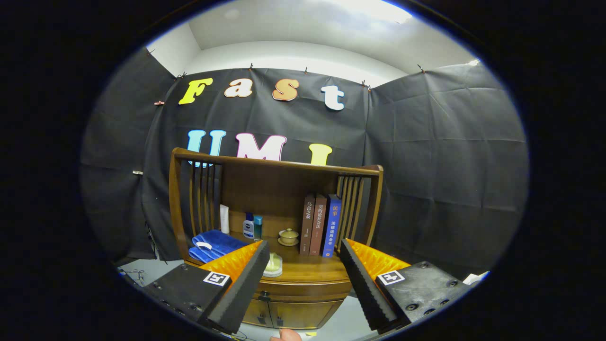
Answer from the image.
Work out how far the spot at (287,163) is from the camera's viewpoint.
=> 0.331m
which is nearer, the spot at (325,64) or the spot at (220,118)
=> the spot at (220,118)
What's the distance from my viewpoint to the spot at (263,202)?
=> 0.657m
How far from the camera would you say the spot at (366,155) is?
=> 1.134m
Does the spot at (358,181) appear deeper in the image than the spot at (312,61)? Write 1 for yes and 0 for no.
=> 0
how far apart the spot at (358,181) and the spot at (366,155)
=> 0.757m
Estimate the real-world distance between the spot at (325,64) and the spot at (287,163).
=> 1.556m
